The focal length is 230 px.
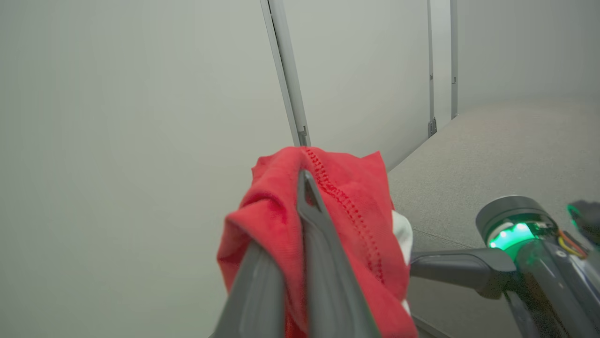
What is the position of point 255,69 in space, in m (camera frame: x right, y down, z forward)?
(-0.121, -0.247, 0.614)

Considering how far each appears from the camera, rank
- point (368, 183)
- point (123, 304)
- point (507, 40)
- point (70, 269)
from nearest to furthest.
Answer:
point (368, 183) → point (70, 269) → point (123, 304) → point (507, 40)

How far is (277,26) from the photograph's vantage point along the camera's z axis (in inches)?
25.86

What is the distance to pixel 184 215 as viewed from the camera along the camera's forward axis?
53.6cm

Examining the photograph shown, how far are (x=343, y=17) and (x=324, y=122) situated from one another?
15.42 inches

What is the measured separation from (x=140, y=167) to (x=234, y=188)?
22.1 cm

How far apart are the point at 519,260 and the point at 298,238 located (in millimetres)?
140

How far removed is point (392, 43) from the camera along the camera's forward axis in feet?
3.530

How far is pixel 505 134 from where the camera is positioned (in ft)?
2.240

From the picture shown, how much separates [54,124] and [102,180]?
0.121 metres

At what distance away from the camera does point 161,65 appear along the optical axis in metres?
0.466

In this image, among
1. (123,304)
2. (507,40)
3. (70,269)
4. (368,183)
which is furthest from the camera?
(507,40)

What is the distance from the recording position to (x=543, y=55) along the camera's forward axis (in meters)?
0.994

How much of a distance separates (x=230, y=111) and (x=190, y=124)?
105 millimetres

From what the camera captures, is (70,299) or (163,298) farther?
(163,298)

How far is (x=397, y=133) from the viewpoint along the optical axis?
48.49 inches

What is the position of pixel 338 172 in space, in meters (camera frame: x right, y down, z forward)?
(0.019, 0.005, 0.113)

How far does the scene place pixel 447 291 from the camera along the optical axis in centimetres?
41.0

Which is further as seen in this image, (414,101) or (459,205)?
(414,101)

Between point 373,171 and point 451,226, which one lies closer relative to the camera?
point 373,171

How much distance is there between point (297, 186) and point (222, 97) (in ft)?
1.757

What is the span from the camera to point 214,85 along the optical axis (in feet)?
1.790

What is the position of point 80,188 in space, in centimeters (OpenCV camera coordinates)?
(-40.3, 5.2, 40.1)
